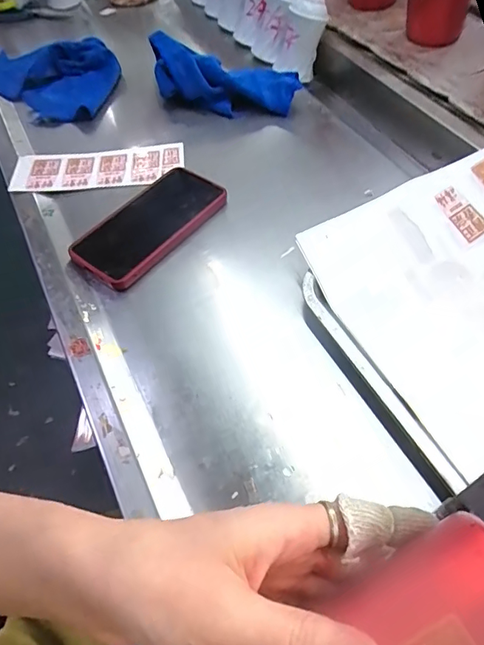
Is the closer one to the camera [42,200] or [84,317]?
[84,317]

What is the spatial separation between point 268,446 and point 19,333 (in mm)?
999

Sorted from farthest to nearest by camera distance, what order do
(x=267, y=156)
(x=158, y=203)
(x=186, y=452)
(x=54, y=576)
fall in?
1. (x=267, y=156)
2. (x=158, y=203)
3. (x=186, y=452)
4. (x=54, y=576)

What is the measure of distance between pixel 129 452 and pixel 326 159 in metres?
0.488

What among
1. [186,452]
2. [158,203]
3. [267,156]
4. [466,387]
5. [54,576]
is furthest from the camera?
[267,156]

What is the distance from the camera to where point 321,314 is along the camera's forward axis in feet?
1.338

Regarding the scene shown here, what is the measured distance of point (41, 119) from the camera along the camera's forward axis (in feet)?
2.157

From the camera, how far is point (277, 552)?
8.26 inches

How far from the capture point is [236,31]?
2.511 ft

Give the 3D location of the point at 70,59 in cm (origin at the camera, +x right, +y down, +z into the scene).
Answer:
(-25.2, -38.8, 68.6)

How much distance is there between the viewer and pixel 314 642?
18.4 cm

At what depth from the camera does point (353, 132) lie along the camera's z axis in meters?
0.654

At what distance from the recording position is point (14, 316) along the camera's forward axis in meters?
1.188

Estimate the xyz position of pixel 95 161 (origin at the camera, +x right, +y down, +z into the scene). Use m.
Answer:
(-0.182, -0.201, 0.584)

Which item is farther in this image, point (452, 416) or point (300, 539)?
point (452, 416)

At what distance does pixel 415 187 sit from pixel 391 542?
13.44 inches

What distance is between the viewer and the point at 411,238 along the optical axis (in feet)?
1.449

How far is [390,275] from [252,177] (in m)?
0.301

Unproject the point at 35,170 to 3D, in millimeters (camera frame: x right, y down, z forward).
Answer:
(-249, -184, 568)

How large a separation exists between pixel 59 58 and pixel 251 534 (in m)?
0.712

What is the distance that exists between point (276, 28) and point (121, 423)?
0.644 meters

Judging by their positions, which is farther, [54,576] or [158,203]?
[158,203]

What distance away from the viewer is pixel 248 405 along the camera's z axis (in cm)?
38.7
